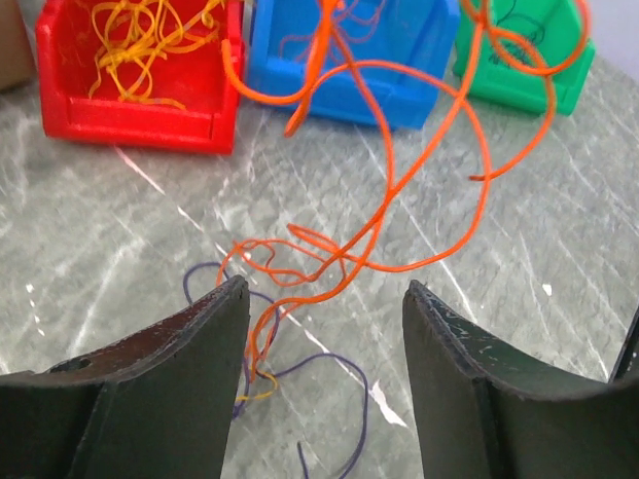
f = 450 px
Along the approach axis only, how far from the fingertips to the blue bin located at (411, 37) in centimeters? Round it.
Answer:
32
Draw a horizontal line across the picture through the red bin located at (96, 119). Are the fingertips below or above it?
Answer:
below
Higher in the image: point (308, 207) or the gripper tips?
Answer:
point (308, 207)
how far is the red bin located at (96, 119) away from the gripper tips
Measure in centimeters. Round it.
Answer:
23
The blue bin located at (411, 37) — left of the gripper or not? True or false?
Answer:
false
